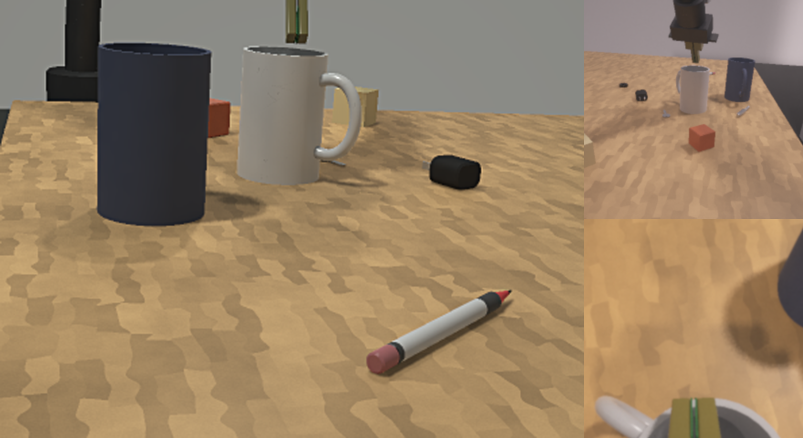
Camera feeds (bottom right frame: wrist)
is the camera less than 20 inches away from the surface at (701, 325)
(Y/N)

Y

Checking: how far is the surface at (634, 393) from my camera right now?

9.5 inches

Compute the depth of the surface at (632, 401) in camera coordinates.

9.5 inches

how far away is the surface at (632, 279) from the camera in this shot

10.6 inches

Compute the norm of the vector from the surface at (586, 361) to the surface at (632, 401).

1.9 inches

